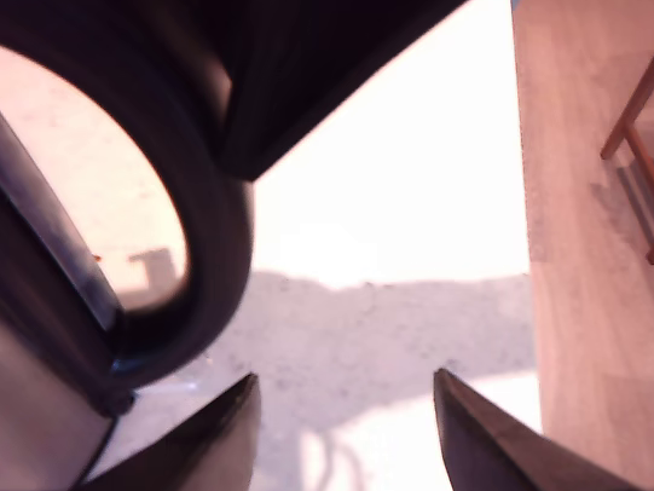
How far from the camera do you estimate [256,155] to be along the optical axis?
0.130m

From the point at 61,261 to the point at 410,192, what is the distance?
21.3cm

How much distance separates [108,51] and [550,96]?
6.522 ft

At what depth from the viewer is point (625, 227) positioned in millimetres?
1482

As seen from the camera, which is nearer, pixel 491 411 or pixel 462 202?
pixel 491 411

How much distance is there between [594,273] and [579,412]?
398 mm

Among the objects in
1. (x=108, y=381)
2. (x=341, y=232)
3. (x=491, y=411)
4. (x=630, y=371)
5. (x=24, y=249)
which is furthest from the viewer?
(x=630, y=371)

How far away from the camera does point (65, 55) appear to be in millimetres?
107

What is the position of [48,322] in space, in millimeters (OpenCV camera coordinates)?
(-91, 25, 181)

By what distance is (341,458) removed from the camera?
0.754ft

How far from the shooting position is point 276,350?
26.4 cm

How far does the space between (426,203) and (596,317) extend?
3.761 feet

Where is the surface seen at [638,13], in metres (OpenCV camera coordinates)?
(1.238, -0.920, 2.216)

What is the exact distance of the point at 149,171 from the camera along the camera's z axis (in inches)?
13.69

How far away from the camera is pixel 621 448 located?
109.2cm

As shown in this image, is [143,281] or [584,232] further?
[584,232]

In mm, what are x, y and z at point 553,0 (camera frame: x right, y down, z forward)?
(923, -1000, 2292)

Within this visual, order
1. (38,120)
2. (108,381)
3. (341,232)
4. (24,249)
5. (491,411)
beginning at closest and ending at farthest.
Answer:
(491,411), (24,249), (108,381), (341,232), (38,120)

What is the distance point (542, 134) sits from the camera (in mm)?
1740

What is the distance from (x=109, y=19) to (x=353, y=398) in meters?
0.189

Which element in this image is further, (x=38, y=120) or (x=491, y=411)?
(x=38, y=120)

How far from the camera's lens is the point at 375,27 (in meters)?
0.106

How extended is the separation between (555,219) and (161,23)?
1.545 m
